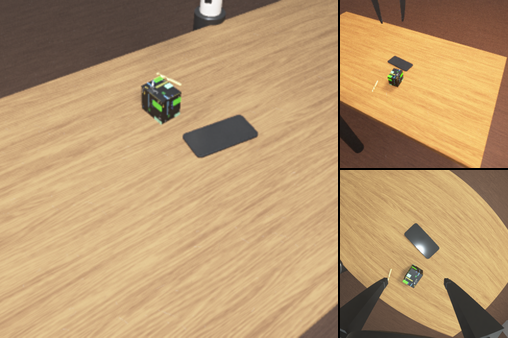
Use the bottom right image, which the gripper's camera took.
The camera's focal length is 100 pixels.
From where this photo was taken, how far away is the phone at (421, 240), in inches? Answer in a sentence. The camera is separated from the phone at (421, 240) by 16.2 inches.
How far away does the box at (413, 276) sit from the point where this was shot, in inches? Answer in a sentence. In camera coordinates, the box at (413, 276) has a depth of 14.8 inches.
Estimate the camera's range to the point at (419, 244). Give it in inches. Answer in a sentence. The point at (419, 244) has a depth from the camera of 16.3 inches.
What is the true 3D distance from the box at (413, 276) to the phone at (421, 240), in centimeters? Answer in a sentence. The direct distance between the box at (413, 276) and the phone at (421, 240) works out to 14.5 centimeters.
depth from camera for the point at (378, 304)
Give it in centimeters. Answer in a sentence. Relative to the camera, the point at (378, 304) sits at a depth of 134.9 centimeters.
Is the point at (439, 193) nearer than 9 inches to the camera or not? Nope
